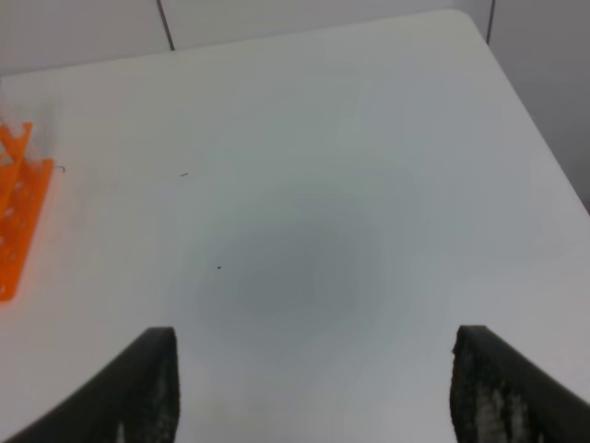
The camera is separated from the rack at pixel (18, 231) by 49.3 cm.
The camera is separated from the spot at (292, 403) by 37.9 cm.
The camera is separated from the spot at (383, 77) by 60.0 cm.
The camera is separated from the spot at (147, 193) by 52.7 cm.
The camera is separated from the spot at (276, 289) by 44.0 cm.
The camera is separated from the spot at (61, 191) by 54.1 cm.
Straight-line distance, the rack at pixel (18, 231) to the spot at (66, 87): 23.3 cm.
Measured from the camera, the spot at (242, 73) is 63.5 cm away.
